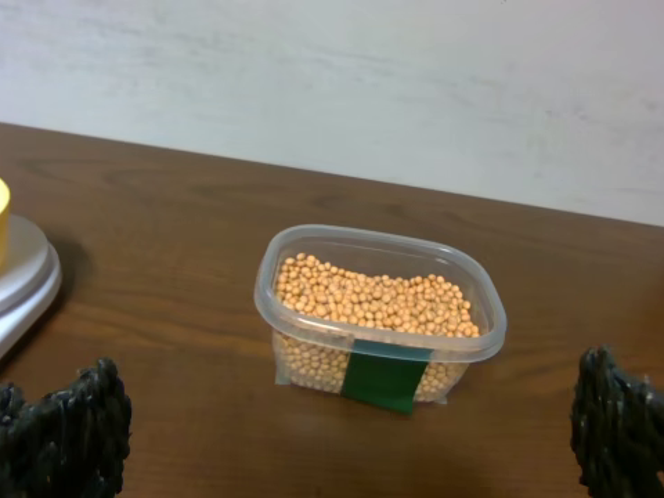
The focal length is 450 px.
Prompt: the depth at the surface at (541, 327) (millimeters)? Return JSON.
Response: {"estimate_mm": 397}

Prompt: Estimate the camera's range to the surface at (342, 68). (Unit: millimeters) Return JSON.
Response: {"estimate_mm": 551}

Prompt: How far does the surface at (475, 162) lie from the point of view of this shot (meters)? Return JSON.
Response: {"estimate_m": 0.613}

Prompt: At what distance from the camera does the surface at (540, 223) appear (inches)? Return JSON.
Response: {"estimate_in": 23.3}

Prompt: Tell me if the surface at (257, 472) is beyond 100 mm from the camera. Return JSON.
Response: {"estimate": true}

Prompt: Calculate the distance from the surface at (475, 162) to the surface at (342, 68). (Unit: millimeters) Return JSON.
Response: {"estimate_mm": 221}

